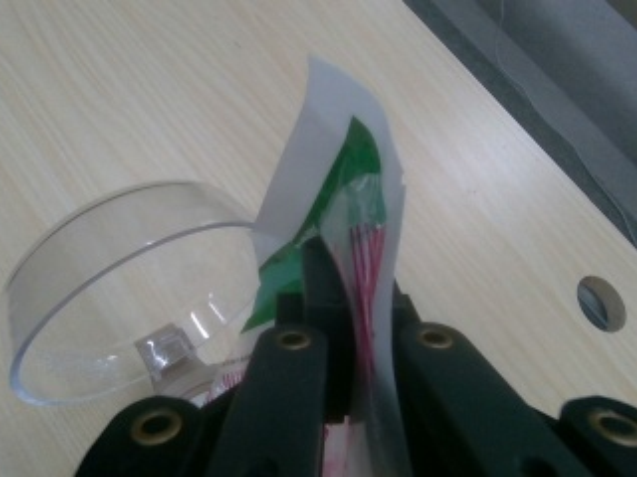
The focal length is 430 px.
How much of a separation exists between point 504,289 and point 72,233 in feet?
1.062

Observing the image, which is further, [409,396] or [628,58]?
[628,58]

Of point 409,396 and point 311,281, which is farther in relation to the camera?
point 311,281

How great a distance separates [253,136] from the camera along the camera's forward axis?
32.5 centimetres

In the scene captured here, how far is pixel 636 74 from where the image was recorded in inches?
67.63

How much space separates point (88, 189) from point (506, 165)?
34.5 cm

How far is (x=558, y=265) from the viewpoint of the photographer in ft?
1.225

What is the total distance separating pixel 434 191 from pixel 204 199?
280 millimetres

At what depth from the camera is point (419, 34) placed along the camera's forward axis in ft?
1.416

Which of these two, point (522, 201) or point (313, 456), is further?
point (522, 201)

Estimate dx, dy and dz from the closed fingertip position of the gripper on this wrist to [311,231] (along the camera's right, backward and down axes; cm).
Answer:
(-0.5, -0.6, -1.1)

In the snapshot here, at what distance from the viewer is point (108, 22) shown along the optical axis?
1.058 feet

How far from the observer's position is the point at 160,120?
1.001 ft

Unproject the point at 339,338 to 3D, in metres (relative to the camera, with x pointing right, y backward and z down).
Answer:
(0.004, -0.082, 0.019)

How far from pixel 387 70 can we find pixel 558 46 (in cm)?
157.7

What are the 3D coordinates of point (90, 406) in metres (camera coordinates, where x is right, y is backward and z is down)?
(-0.123, -0.225, 0.091)

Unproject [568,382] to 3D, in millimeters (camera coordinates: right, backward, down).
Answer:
(186, -331, 108)

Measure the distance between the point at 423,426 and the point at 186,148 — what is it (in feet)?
0.915

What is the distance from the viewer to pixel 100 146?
0.927ft

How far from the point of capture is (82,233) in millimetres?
93

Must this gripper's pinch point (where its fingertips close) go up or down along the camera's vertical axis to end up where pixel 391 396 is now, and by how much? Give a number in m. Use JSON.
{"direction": "down", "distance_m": 0.017}

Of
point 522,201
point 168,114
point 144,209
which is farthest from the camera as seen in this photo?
point 522,201

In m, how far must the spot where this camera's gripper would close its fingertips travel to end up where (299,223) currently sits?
0.020

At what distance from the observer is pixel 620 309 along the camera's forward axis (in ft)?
1.239

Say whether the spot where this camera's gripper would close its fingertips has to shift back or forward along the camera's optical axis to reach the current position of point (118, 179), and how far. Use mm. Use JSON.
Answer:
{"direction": "forward", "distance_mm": 165}

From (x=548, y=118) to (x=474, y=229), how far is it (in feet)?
4.315

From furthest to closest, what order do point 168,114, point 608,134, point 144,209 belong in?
point 608,134 > point 168,114 > point 144,209
